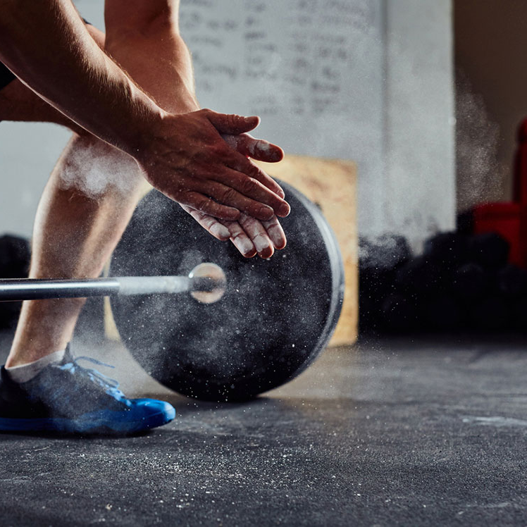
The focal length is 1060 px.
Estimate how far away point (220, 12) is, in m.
4.41
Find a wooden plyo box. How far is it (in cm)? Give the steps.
Location: (339, 217)
Endpoints: (313, 157), (356, 339)
Span in pixels = sqrt((356 - 313)^2 + (339 - 157)^2) = 187 px
Real span ≈ 55.8 cm
Distance from the camera = focal length * real span / span in pixels = 1060 * 55.8 / 187 = 316.3 cm
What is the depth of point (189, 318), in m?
1.89
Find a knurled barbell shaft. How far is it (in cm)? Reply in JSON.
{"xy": [21, 289], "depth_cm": 146.9}
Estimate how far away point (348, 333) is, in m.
3.22
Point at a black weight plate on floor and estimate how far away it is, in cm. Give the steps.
Location: (241, 318)
Endpoints: (112, 302), (342, 300)
Span in pixels = sqrt((342 - 112)^2 + (302 - 300)^2) = 230 px
Real span ≈ 40.6 cm
Distance from the camera = focal length * real span / span in pixels = 1060 * 40.6 / 230 = 187.1 cm
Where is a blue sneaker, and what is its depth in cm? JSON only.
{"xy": [70, 403], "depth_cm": 172.6}
